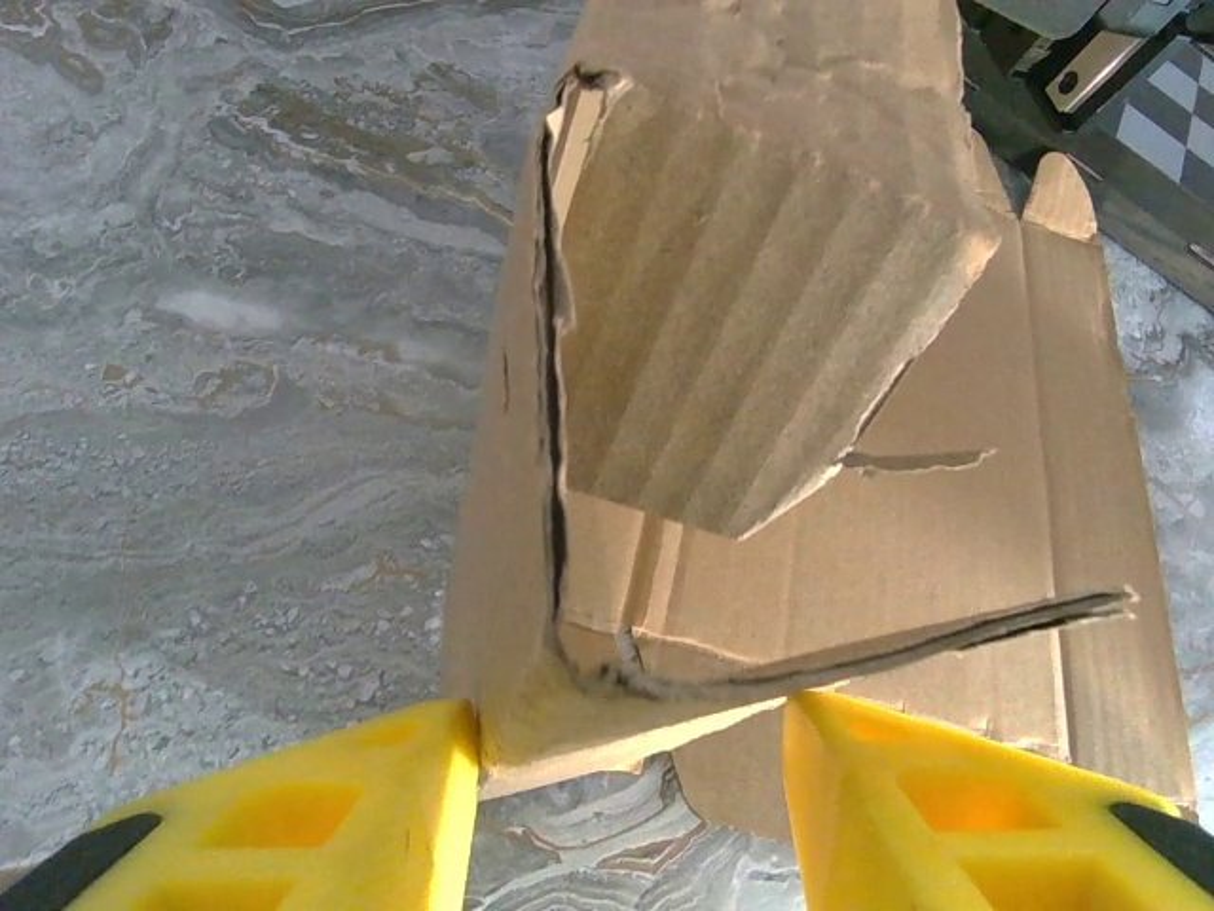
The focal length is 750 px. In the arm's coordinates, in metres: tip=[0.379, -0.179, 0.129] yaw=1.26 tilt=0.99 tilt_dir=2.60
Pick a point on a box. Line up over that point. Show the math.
Box: pixel (759, 363)
Where the gripper would land: (482, 801)
Offset right in the image ≈ 0.010 m
Offset up in the image ≈ 0.042 m
Image right, in the arm's axes = (cos(yaw), sin(yaw)) = (cos(1.26), sin(1.26)) = (0.306, 0.952)
Image up, in the arm's axes = (-sin(yaw), cos(yaw)) = (-0.952, 0.306)
Move = offset right × image right + offset up × image up = 0.010 × (0.306, 0.952) + 0.042 × (-0.952, 0.306) = (-0.037, 0.022) m
New position = tip + move = (0.379, -0.179) + (-0.037, 0.022) = (0.342, -0.157) m
Distance to move = √((-0.037)² + 0.022²) = 0.043 m
Lined up before moving (within 0.02 m)? 0.043 ≥ 0.02, so no
